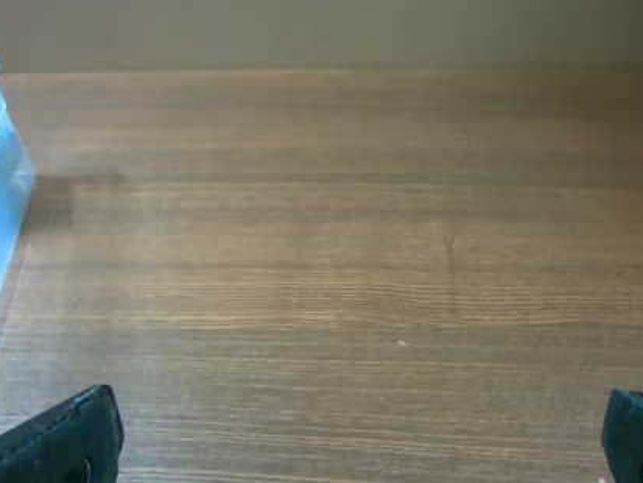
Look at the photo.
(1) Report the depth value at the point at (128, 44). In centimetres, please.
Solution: Approx. 59.6cm.
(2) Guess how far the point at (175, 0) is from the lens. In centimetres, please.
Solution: Approx. 55.9cm.
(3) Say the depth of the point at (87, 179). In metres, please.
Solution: Approx. 0.443m.
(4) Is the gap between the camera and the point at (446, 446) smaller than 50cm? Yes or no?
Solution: Yes.
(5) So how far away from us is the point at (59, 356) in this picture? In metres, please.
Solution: Approx. 0.307m.
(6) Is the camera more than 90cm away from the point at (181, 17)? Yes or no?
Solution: No.
